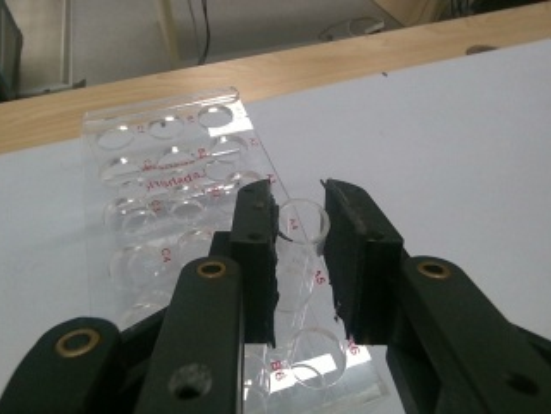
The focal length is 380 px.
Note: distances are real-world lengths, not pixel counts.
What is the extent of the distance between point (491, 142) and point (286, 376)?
0.876ft

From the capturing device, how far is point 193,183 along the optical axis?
0.153 metres

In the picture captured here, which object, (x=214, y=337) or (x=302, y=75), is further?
(x=302, y=75)

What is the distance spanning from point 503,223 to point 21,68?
186.7 centimetres

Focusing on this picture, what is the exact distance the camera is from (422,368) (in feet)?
0.229

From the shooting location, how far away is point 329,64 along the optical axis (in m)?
0.385

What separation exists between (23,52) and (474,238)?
1980 millimetres

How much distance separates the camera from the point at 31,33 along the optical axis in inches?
67.63

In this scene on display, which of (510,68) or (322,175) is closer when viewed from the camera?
(322,175)

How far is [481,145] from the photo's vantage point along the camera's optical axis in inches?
11.14

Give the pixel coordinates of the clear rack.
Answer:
[152,173]

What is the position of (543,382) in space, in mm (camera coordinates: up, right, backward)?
(-22, 34, -49)

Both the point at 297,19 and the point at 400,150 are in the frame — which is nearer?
the point at 400,150

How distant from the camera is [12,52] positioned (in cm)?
137.4

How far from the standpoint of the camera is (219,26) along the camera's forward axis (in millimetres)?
1800

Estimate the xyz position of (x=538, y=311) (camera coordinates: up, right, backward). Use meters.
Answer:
(-0.055, 0.137, -0.201)

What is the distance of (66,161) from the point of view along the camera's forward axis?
257 millimetres

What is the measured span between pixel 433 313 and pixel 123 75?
171.2 centimetres
